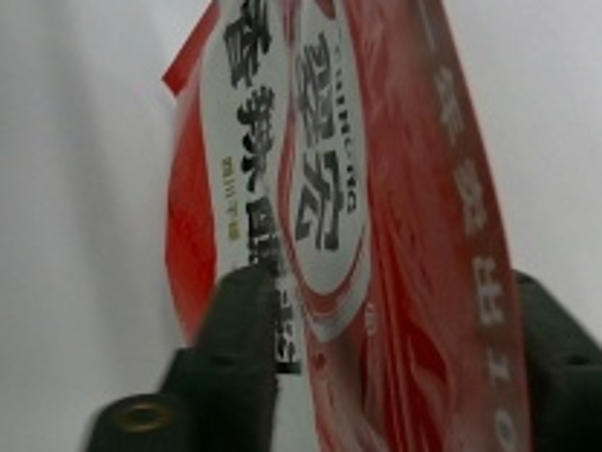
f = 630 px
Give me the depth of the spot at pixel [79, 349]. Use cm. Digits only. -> 25.3
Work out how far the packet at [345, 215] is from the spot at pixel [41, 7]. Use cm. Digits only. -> 24.0
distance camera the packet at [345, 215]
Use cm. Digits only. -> 11.6
